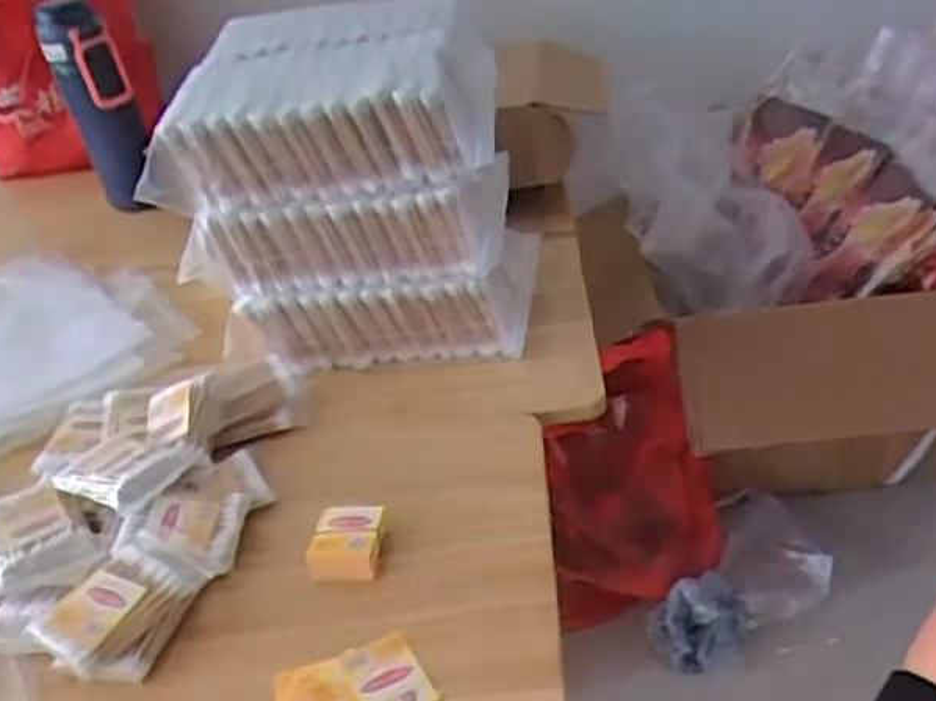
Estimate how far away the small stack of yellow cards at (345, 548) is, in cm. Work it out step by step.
Endpoints: (307, 547), (381, 547)
Physical size: about 4.7 cm
Size in pixels = 381 - 307 = 74 px
Focal length: about 930 px
Distance from the camera = focal length * physical size / size in pixels = 930 * 4.7 / 74 = 59.1 cm
